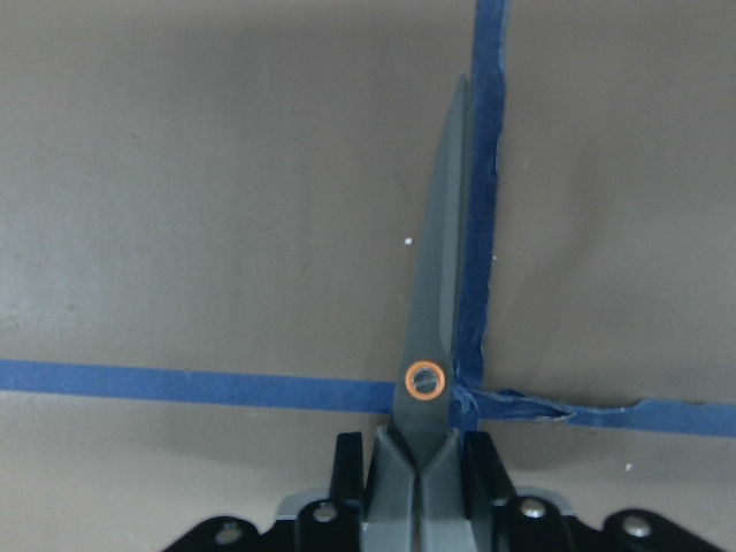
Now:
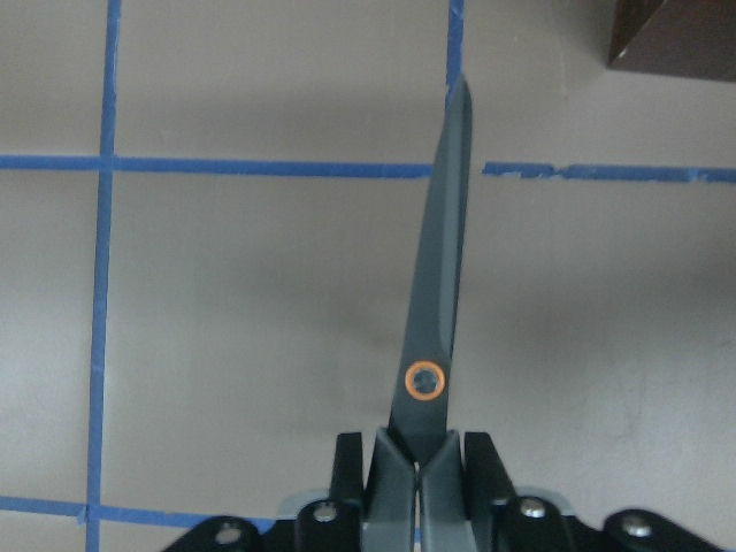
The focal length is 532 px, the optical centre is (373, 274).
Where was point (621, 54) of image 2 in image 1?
out of view
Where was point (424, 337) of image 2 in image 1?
moved
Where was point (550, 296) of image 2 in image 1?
out of view
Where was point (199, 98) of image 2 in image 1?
out of view
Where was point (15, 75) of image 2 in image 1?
out of view
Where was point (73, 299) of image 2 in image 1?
out of view
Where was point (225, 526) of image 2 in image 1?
on the gripper
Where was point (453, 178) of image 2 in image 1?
moved
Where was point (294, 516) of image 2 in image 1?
on the gripper
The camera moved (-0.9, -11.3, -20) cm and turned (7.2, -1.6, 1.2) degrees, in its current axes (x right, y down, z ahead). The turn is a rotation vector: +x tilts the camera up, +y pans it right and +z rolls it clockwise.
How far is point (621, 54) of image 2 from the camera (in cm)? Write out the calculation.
Match in image 1: out of view, so can't triangulate
Depth by eye: about 32.5 cm
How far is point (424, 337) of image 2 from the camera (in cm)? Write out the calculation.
Match in image 1: it moved, so can't triangulate
Depth by eye: about 15.0 cm
